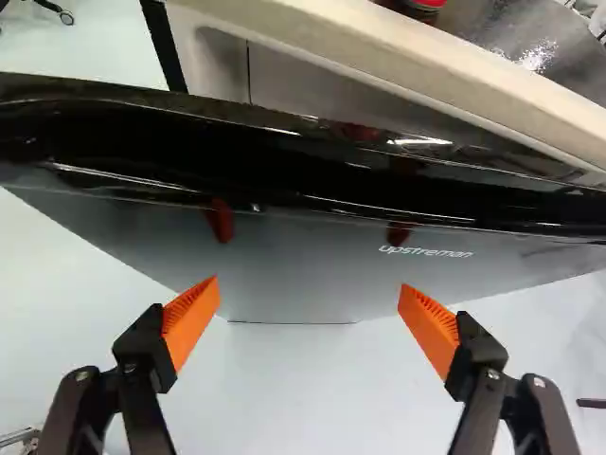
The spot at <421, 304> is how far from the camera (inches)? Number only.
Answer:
5.9
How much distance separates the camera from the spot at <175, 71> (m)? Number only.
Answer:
0.201
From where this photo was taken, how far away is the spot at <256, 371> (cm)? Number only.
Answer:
72.7
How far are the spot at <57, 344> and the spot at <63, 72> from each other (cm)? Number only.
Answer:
136.7
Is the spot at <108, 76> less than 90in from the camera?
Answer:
Yes.
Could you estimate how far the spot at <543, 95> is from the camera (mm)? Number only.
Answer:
154
